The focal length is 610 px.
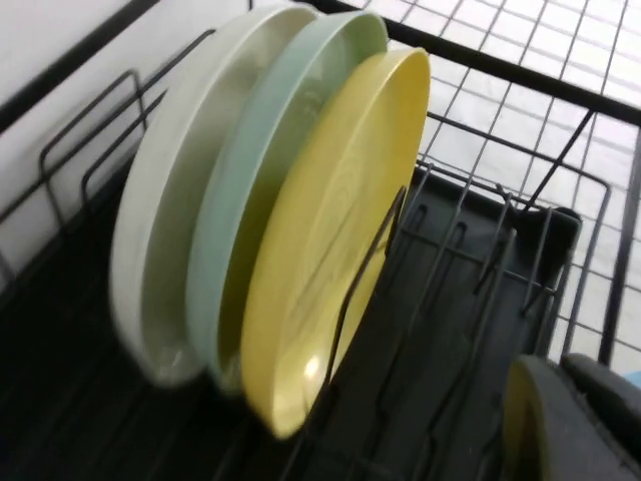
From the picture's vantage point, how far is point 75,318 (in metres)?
0.376

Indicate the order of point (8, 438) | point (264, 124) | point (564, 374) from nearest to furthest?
point (564, 374) → point (264, 124) → point (8, 438)

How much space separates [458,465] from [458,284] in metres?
0.127

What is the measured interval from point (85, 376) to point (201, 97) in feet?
0.646

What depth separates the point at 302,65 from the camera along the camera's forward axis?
0.802 ft

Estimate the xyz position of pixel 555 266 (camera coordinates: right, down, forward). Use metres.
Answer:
(0.166, 0.014, 0.439)

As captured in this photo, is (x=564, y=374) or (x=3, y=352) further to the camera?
(x=3, y=352)

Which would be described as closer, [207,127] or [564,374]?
[564,374]

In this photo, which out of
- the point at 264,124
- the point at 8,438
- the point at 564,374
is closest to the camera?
the point at 564,374

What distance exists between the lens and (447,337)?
394 millimetres

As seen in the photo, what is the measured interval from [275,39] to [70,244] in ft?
0.725

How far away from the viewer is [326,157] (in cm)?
22.8

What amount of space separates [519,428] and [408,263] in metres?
0.327

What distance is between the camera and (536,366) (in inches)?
4.23

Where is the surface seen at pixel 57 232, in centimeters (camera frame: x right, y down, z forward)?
(-18.1, -0.9, 42.0)

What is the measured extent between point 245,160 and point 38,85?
0.589 feet

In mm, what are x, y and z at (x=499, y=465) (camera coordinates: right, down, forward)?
(98, 123, 343)

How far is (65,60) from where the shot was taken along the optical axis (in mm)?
356

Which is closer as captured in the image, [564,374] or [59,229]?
[564,374]

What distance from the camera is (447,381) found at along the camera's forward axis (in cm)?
37.3

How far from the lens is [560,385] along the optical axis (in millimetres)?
99

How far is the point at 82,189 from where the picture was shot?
41.5 centimetres

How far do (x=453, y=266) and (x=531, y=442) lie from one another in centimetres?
34.0
